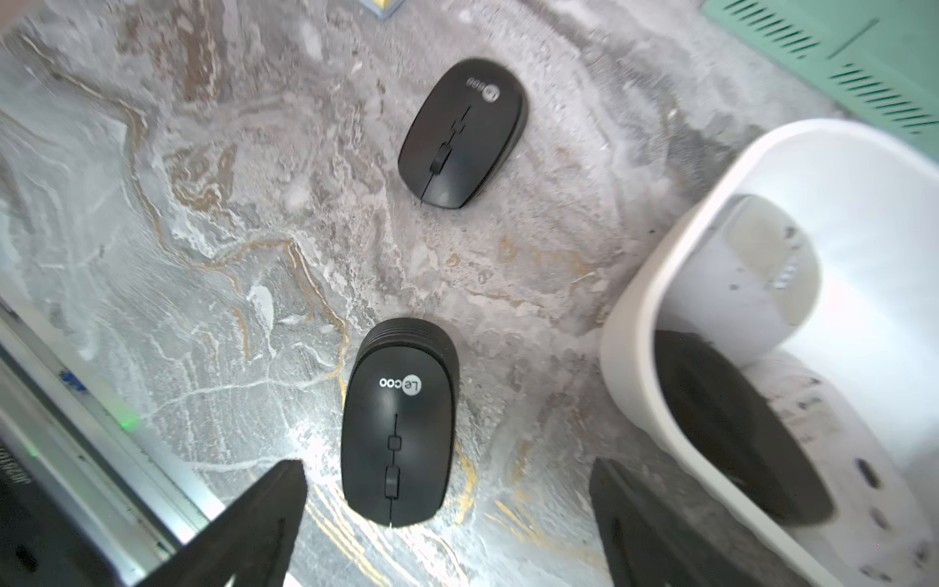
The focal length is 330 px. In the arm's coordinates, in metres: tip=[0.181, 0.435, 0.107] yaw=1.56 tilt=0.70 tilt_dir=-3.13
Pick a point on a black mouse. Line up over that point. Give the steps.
Black mouse: pixel (467, 127)
Spot straight below the gripper: (456, 433)
Offset right in the picture ≈ 0.006 m
Offset up in the picture ≈ 0.161 m
Picture right, in the arm's axes = (cos(yaw), sin(yaw)) = (cos(1.56), sin(1.56)) = (0.011, 1.000)
Picture up, in the arm's axes = (-sin(yaw), cos(yaw)) = (-1.000, 0.011)
Move = offset right × picture right + offset up × picture up = 0.006 × (0.011, 1.000) + 0.161 × (-1.000, 0.011) = (-0.161, 0.008) m
Target = tip + move = (0.181, 0.435) + (-0.161, 0.008) = (0.020, 0.443) m
Distance to move = √((-0.161)² + 0.008²) = 0.161 m
Lined up already (within 0.02 m)? 0.161 ≥ 0.02, so no
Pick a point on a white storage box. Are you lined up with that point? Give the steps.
White storage box: pixel (823, 168)
Spot straight below the gripper: (456, 433)
Offset right in the picture ≈ 0.190 m
Offset up in the picture ≈ 0.124 m
Picture right, in the arm's axes = (cos(yaw), sin(yaw)) = (cos(1.56), sin(1.56)) = (0.011, 1.000)
Picture up, in the arm's axes = (-sin(yaw), cos(yaw)) = (-1.000, 0.011)
Move = offset right × picture right + offset up × picture up = 0.190 × (0.011, 1.000) + 0.124 × (-1.000, 0.011) = (-0.122, 0.191) m
Target = tip + move = (0.181, 0.435) + (-0.122, 0.191) = (0.059, 0.626) m
Distance to move = √((-0.122)² + 0.191²) = 0.227 m
Lined up (within 0.02 m)? 0.227 ≥ 0.02, so no
